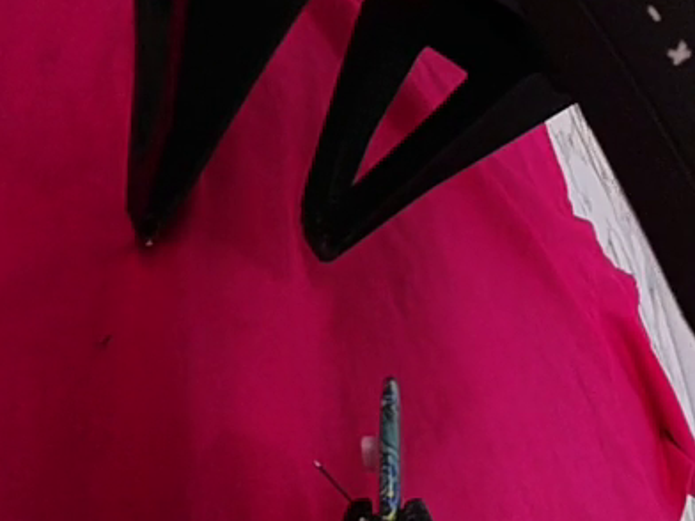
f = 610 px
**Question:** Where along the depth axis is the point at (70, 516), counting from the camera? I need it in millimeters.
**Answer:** 94 millimetres

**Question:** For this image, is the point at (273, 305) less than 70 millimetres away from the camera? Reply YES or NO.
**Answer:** NO

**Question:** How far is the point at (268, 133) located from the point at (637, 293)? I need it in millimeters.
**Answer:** 356 millimetres

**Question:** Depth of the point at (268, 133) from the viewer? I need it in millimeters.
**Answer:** 172 millimetres

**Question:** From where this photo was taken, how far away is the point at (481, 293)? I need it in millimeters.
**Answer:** 232 millimetres

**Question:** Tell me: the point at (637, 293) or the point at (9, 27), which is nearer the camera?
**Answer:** the point at (9, 27)

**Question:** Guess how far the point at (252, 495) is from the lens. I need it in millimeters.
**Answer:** 125 millimetres

